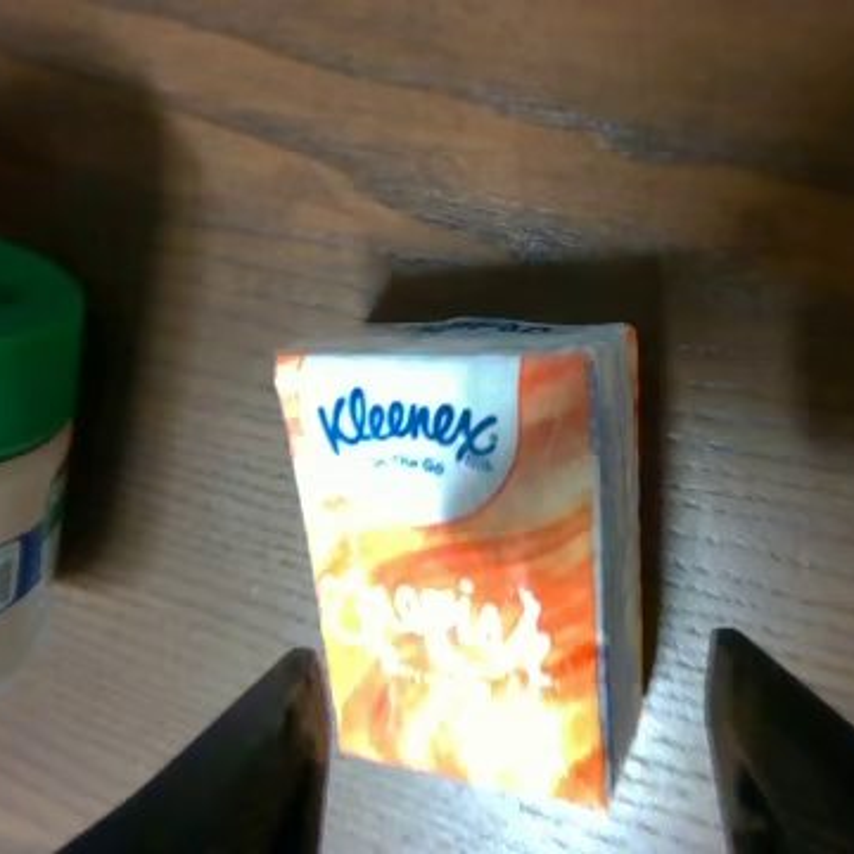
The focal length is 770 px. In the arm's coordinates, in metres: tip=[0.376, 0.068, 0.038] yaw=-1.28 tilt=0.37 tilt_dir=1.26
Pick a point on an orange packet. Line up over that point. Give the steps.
Orange packet: at (461, 418)
Where the gripper would land: (532, 643)
Gap right in the picture ≈ -0.010 m
Gap up in the picture ≈ 0.032 m
Picture right, in the arm's axes = (cos(yaw), sin(yaw)) = (cos(-1.28), sin(-1.28)) = (0.287, -0.958)
Picture up, in the arm's axes = (-sin(yaw), cos(yaw)) = (0.958, 0.287)
Move = gap right × picture right + gap up × picture up = -0.010 × (0.287, -0.958) + 0.032 × (0.958, 0.287) = (0.028, 0.019) m
New position = tip + move = (0.376, 0.068) + (0.028, 0.019) = (0.404, 0.087) m
Length of the move = √(0.028² + 0.019²) = 0.034 m
Lined up before the move (within 0.02 m)? 0.034 ≥ 0.02, so no
